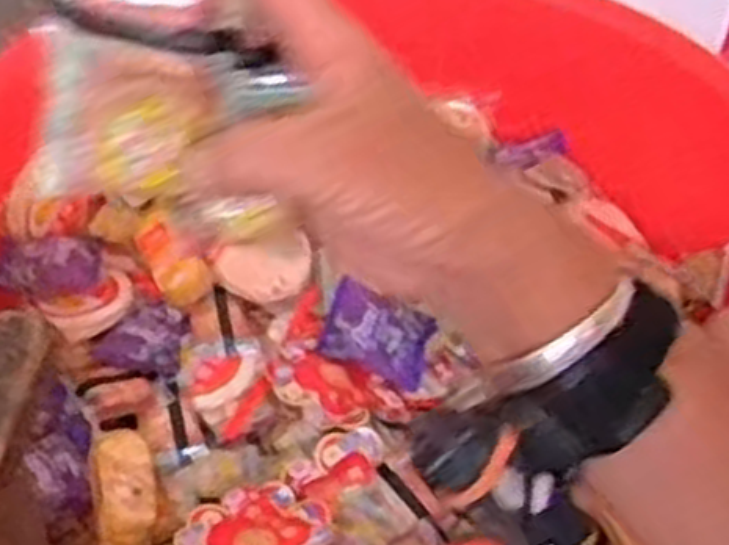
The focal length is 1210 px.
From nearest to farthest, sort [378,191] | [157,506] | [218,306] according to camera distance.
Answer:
[378,191]
[157,506]
[218,306]

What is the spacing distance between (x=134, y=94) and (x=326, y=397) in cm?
45.4

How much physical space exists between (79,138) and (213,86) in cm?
5.0

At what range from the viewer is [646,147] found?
36.23 inches

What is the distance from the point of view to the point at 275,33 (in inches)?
16.86

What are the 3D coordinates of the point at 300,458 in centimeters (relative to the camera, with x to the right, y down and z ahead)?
(-4.4, 12.8, 82.7)

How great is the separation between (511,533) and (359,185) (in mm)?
151

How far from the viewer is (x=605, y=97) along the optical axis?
0.941 metres

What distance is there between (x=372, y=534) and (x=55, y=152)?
41.9 centimetres

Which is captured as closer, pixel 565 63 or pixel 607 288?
pixel 607 288

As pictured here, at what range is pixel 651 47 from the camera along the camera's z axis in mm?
894

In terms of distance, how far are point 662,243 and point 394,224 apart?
556 millimetres

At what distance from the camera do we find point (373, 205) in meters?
0.416

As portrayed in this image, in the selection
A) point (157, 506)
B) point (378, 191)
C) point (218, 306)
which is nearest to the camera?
point (378, 191)

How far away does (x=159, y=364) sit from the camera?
0.850 metres

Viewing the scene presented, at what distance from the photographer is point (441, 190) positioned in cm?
41.6

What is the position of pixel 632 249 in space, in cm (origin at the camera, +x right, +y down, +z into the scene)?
(19.3, -1.5, 89.7)

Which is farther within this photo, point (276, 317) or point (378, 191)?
point (276, 317)

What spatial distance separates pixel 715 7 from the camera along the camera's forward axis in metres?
0.896

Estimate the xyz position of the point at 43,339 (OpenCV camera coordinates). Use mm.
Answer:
(-109, 22, 403)

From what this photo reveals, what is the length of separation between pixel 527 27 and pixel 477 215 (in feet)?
1.886

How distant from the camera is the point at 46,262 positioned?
0.838 metres
